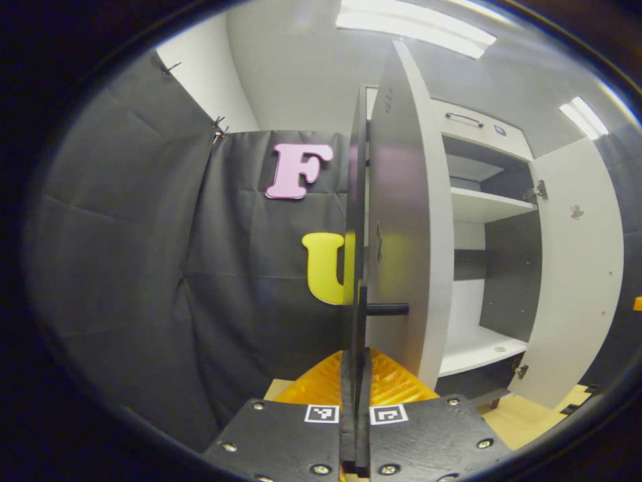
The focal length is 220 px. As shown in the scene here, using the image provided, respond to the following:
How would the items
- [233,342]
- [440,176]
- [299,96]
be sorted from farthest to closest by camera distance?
1. [299,96]
2. [233,342]
3. [440,176]

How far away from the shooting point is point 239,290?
31.00 inches

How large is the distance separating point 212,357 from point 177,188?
86.1 cm

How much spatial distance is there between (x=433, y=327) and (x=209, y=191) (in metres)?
0.99

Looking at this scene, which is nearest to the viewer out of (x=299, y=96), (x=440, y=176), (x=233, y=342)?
(x=440, y=176)

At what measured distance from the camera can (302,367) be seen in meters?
0.74

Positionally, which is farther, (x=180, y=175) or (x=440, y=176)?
(x=180, y=175)

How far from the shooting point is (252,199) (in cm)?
88.1

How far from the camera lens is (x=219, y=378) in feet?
2.30

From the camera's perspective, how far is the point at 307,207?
2.923 feet

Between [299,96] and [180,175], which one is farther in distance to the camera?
[299,96]

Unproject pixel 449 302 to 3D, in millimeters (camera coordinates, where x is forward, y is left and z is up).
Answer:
(114, -81, -46)

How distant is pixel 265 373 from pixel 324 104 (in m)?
2.43

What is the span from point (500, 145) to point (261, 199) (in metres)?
0.92

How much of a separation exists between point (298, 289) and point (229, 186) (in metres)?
0.60

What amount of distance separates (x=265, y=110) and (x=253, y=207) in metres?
2.04

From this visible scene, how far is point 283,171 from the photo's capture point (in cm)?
93.0

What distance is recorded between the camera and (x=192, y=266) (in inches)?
30.63

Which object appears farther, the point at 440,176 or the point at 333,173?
the point at 333,173

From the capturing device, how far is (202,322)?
2.431 ft

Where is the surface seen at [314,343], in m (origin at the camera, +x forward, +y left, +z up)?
(0.765, 0.038, -0.459)

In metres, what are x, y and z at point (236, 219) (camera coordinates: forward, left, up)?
(0.857, 0.362, 0.101)

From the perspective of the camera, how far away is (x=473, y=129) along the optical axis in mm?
411
